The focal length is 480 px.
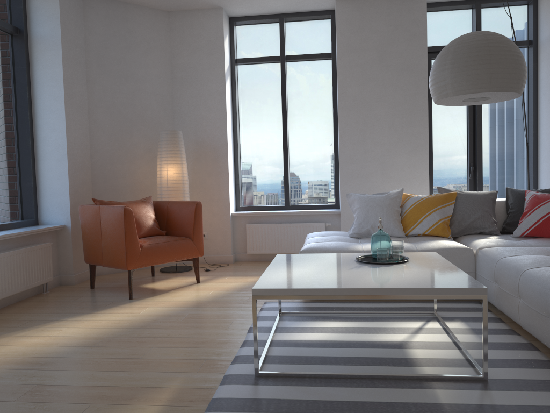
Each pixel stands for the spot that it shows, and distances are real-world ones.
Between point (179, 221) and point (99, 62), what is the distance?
2022 millimetres

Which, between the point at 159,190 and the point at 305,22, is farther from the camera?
the point at 305,22

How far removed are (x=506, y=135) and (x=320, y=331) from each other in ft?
13.2

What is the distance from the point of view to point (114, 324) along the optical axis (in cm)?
332

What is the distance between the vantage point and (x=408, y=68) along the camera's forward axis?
534 centimetres

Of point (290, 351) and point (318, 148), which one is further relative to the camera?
point (318, 148)

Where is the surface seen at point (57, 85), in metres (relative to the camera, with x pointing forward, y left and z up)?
(4.62, 2.11, 1.17)

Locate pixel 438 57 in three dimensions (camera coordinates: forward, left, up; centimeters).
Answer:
(312, -107, 97)

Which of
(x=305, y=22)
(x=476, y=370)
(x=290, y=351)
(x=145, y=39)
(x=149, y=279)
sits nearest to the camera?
(x=476, y=370)

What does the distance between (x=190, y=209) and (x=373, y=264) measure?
2.24 metres

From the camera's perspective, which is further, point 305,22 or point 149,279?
point 305,22

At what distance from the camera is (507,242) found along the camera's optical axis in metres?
3.70

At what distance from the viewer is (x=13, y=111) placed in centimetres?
458

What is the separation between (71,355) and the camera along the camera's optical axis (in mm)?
2736

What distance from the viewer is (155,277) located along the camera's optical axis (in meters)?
4.96

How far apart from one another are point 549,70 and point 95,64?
4.93 m

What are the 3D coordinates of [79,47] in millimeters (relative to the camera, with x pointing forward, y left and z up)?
(4938, 2024, 1651)

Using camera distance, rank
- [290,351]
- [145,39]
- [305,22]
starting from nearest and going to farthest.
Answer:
[290,351], [145,39], [305,22]

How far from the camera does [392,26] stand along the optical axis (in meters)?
5.33

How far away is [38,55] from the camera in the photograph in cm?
463

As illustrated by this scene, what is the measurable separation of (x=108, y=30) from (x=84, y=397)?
421 cm

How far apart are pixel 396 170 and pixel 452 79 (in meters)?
2.47

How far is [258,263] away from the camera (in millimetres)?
5656
